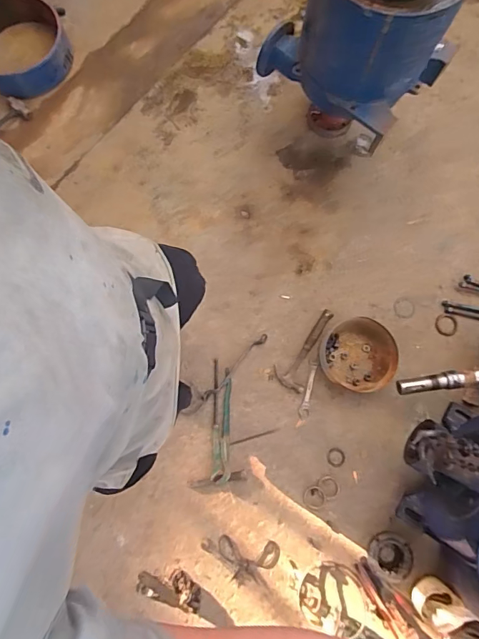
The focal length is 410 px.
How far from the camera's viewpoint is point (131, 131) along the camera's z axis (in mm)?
1613

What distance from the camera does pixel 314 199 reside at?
1602mm

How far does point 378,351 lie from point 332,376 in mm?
186

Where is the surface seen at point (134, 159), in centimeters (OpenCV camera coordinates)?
(-42.3, -64.8, 160.8)

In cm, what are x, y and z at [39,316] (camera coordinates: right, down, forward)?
(-14.1, -0.3, 29.1)

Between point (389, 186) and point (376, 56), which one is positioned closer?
point (376, 56)

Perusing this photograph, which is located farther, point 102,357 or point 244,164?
point 244,164

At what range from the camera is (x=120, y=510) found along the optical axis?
1.460 meters

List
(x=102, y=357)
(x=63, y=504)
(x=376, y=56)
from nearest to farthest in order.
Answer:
1. (x=63, y=504)
2. (x=102, y=357)
3. (x=376, y=56)

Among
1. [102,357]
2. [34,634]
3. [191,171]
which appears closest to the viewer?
[34,634]

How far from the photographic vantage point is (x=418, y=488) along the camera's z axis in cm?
143.8

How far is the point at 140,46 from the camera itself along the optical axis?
5.478 feet

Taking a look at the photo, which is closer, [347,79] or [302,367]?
[347,79]

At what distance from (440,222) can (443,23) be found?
2.475 ft

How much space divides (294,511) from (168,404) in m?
0.952

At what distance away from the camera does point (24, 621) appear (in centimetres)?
23.7

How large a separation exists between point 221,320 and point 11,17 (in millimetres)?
1555

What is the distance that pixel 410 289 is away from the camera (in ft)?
5.114

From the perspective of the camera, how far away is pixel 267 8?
167.1cm

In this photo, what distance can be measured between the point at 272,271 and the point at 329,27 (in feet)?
2.608

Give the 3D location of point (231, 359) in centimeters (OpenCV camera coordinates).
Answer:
(-2.8, 13.9, 152.1)

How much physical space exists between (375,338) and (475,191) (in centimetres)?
74.0

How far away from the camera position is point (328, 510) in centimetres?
147.0
